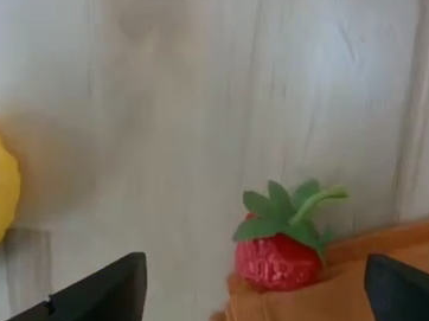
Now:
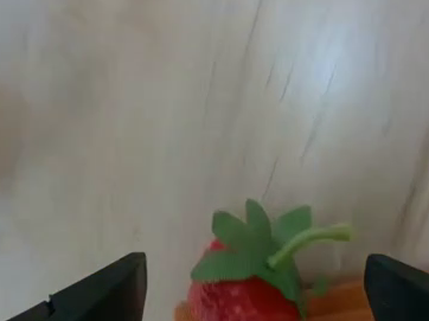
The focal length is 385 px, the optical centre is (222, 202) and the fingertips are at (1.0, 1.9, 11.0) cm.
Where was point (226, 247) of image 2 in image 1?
[256, 215]
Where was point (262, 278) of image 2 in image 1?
[286, 234]
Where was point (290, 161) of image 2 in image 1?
[298, 149]
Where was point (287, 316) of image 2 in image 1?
[310, 262]
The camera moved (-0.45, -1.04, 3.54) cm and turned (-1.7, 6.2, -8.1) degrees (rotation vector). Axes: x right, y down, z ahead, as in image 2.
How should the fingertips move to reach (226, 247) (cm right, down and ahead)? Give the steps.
In image 1: (256, 215)
Lens distortion: small
Corrected for the turn = (256, 215) rotated by (1.7, -6.2, 8.1) degrees = (213, 205)
Parallax in y = 205 - 247 = -42 px
Pixels from centre = 205 - 202 = 3 px
Depth = (focal length * move down - pixels from centre * move ahead) / parallax = (385 * (-1.04) - 3 * 3.54) / (-42) = (-400.4 - 10.62) / (-42) = -411.02 / (-42) = 9.8 cm
Right of the camera = (x - centre x) * depth / focal length = (226 - 222) * 9.8 / 385 = 0.1 cm
Down from the camera = (y - centre y) * depth / focal length = (247 - 202) * 9.8 / 385 = 1.1 cm
Offset = (right, down, depth) - fingertips = (0.1, 1.1, 9.8) - (1.0, 1.9, 11.0) = (-0.9, -0.8, -1.2) cm
If I closed now, would that point be between the fingertips? maybe
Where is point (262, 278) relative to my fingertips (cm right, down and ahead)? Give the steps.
In image 1: (286, 234)
Lens distortion: small
Corrected for the turn = (286, 234) rotated by (1.7, -6.2, 8.1) degrees = (240, 228)
Parallax in y = 228 - 278 = -50 px
Pixels from centre = 228 - 202 = 26 px
Depth = (focal length * move down - pixels from centre * move ahead) / parallax = (385 * (-1.04) - 26 * 3.54) / (-50) = (-400.4 - 92.04) / (-50) = -492.44 / (-50) = 9.8 cm
Right of the camera = (x - centre x) * depth / focal length = (262 - 222) * 9.8 / 385 = 1.0 cm
Down from the camera = (y - centre y) * depth / focal length = (278 - 202) * 9.8 / 385 = 1.9 cm
Offset = (right, down, depth) - fingertips = (1.0, 1.9, 9.8) - (1.0, 1.9, 11.0) = (0.0, 0.0, -1.2) cm
If I closed now, would that point be between the fingertips? yes
